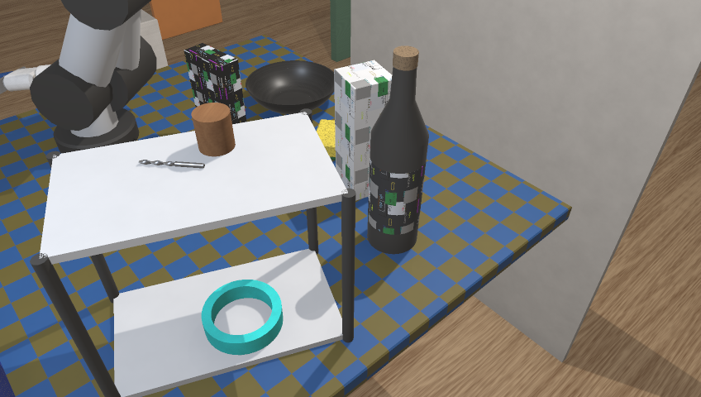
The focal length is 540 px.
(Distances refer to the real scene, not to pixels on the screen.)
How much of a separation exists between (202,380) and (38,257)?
0.848ft

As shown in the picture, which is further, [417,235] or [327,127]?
[327,127]

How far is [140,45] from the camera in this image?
0.990 metres

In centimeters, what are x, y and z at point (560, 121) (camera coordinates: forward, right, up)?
(118.2, 46.2, 16.8)

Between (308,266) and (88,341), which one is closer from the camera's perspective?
(88,341)

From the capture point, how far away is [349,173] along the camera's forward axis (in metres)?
0.864

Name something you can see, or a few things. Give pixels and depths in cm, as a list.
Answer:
- bottle (398, 161): 68.5 cm
- cylinder (213, 129): 55.1 cm

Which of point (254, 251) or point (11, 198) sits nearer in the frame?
point (254, 251)

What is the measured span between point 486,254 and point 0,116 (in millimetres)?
2520

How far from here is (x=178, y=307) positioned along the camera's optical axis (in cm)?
70.7

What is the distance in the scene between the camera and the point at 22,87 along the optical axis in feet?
3.167

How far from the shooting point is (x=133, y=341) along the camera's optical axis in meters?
0.667

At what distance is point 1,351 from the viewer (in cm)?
66.5

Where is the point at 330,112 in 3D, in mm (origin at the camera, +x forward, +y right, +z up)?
(1095, -41, 174)

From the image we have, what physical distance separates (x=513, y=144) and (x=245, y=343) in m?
0.902

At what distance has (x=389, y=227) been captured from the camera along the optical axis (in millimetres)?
761

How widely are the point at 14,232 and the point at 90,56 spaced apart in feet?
0.975

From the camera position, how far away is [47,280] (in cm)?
46.7
